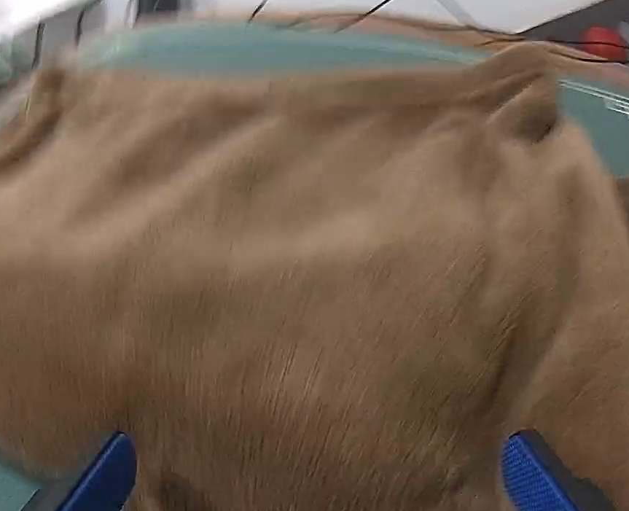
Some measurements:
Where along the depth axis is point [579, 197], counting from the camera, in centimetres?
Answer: 16.6
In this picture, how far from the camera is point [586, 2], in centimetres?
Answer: 141.5
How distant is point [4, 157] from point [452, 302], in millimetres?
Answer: 308
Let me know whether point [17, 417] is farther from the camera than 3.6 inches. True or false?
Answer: true
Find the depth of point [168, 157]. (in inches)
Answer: 8.9
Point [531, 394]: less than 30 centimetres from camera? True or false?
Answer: true
